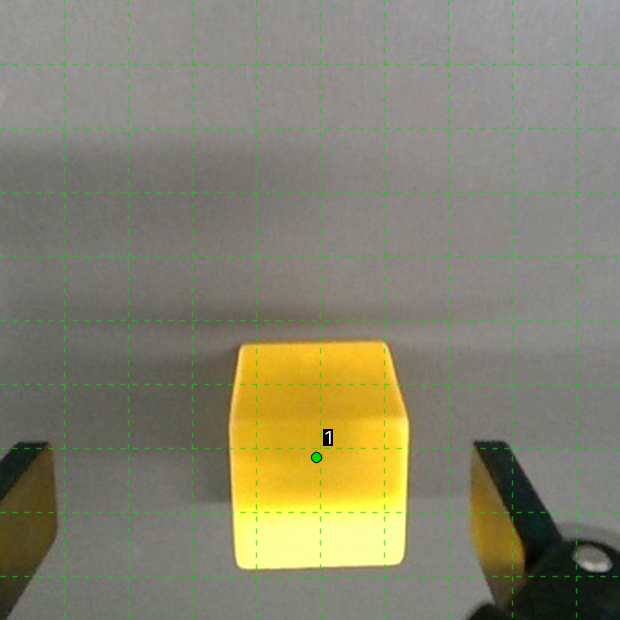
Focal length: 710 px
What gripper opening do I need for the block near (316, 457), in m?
about 0.048 meters
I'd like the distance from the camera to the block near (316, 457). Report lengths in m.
about 0.192 meters
